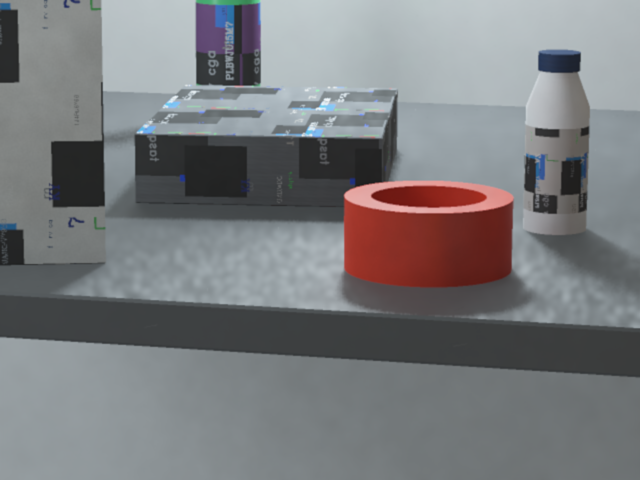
Check which of the box located at column 266, row 145 and the spot at column 103, row 379 is farther from the camera.
the spot at column 103, row 379
Compute the depth of the bottle located at column 556, row 147 in camera coordinates.
1.48m
Is the spot at column 1, row 117 nearer to the point the photo was taken from than the spot at column 623, row 151?
yep
Say the depth of the spot at column 251, row 71.
1.93m
How far is the box located at column 266, row 145 located from the bottle located at column 556, row 147?
0.23m
Along the viewing direction, how far away is the spot at column 293, row 29?
2.12m
What's the depth to the spot at column 591, row 70?
2.06m
